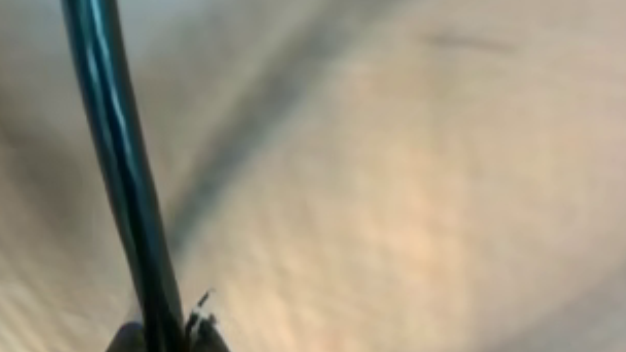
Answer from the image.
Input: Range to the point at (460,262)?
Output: 0.201 meters
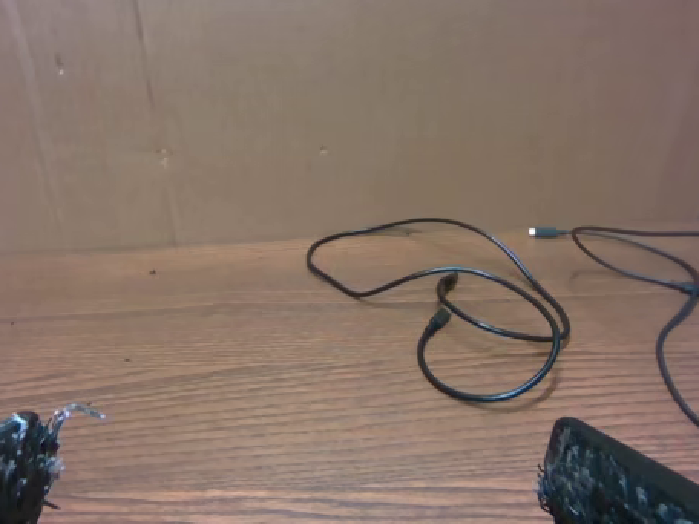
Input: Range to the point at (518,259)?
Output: 0.570 meters
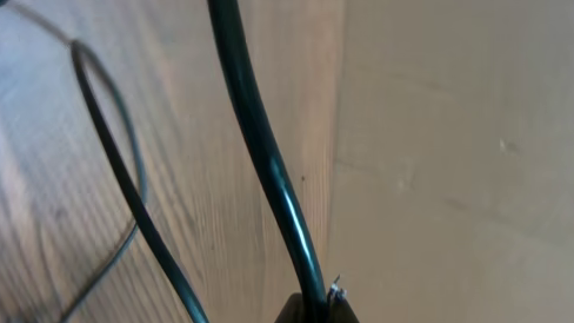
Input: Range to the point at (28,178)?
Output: 0.262 meters
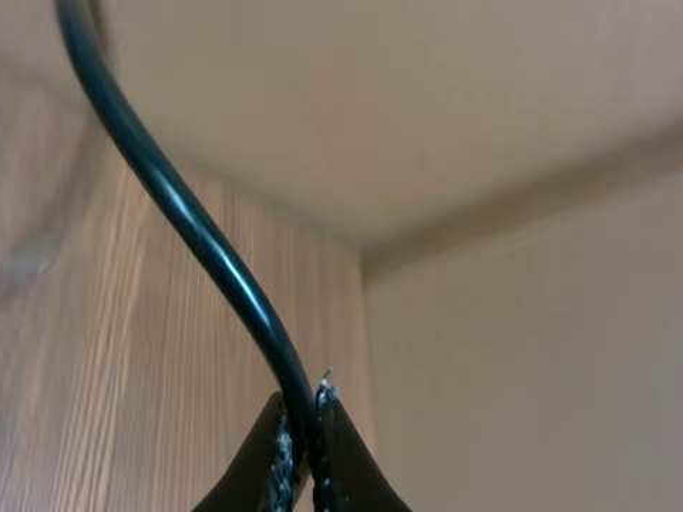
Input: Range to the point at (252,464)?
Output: 0.064 meters
